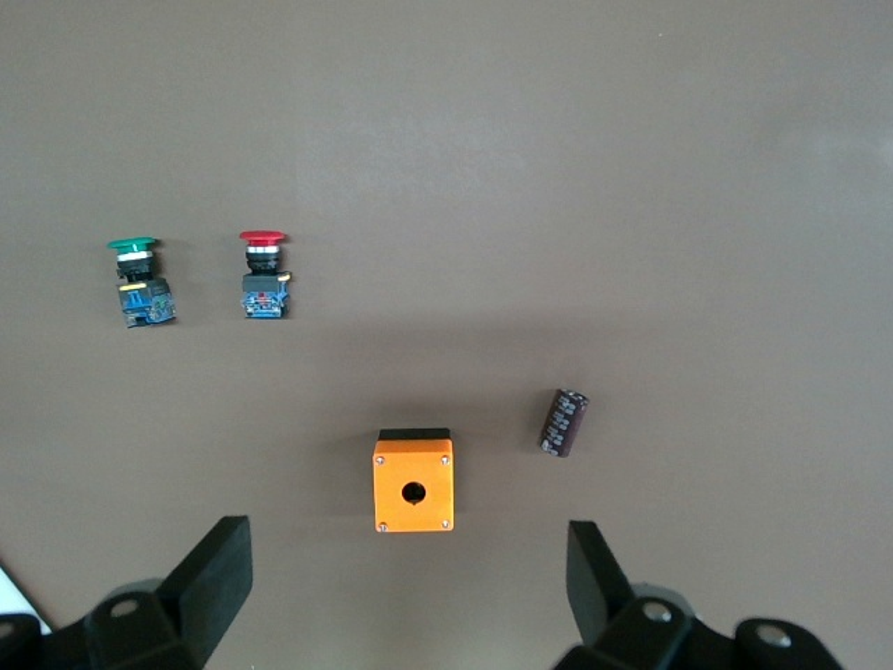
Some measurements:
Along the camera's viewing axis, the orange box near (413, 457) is 488 millimetres out.
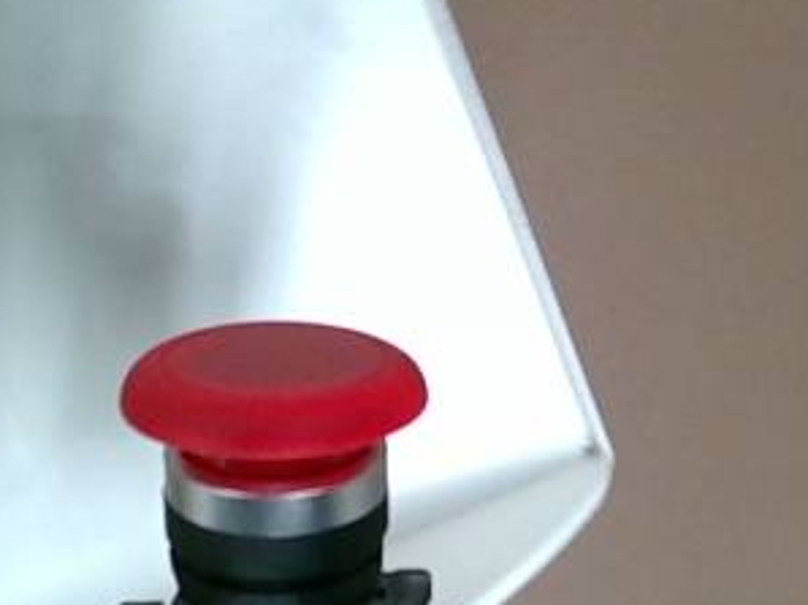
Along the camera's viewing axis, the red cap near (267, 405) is 126 millimetres out.
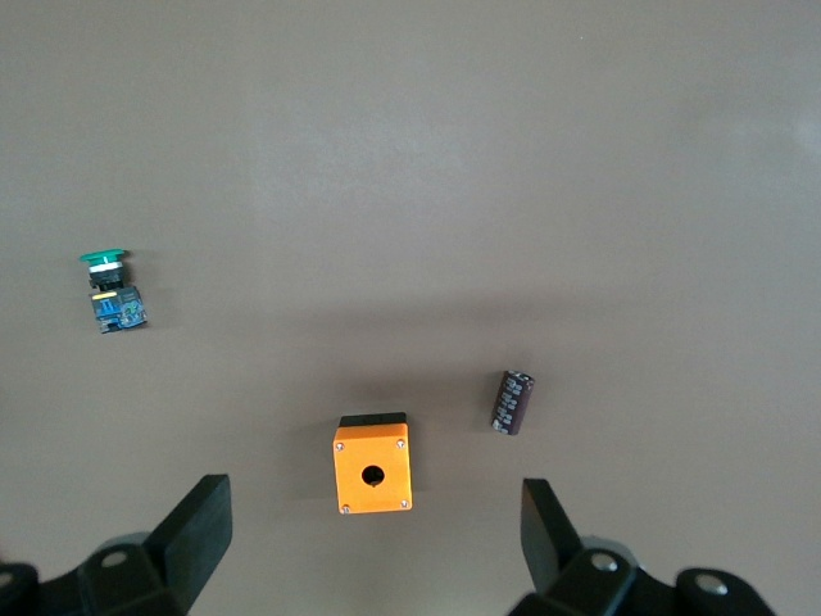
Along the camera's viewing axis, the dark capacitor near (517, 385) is 513 millimetres out.
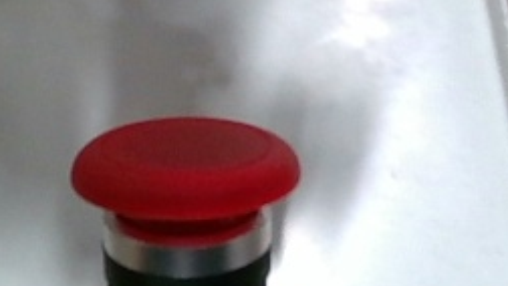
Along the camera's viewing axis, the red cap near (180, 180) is 127 millimetres out.
